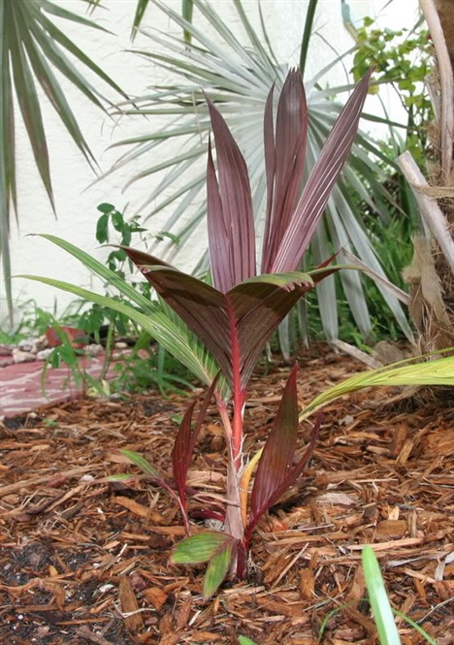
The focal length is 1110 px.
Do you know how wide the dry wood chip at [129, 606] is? 1.7 cm
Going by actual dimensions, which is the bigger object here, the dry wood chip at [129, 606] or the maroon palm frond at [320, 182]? the maroon palm frond
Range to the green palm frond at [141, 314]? 111.2 cm
